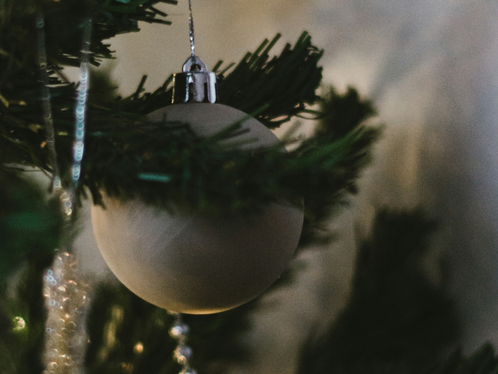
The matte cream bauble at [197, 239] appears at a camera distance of 32.5 cm.
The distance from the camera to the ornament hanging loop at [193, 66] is 36.7 cm.
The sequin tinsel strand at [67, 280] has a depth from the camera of 33.7 cm.
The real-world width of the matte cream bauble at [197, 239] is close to 6.0 cm.
